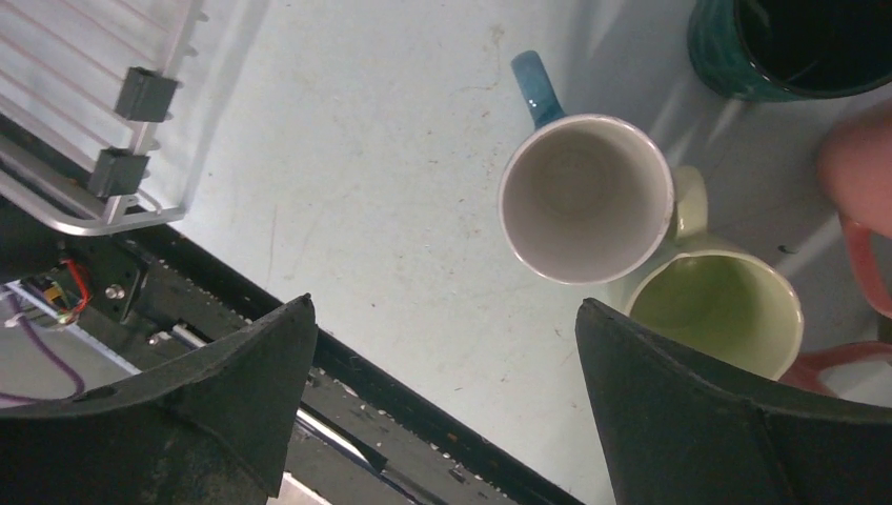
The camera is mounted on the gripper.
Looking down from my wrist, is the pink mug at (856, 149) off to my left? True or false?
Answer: False.
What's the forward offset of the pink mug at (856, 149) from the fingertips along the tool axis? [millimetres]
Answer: 105 millimeters.
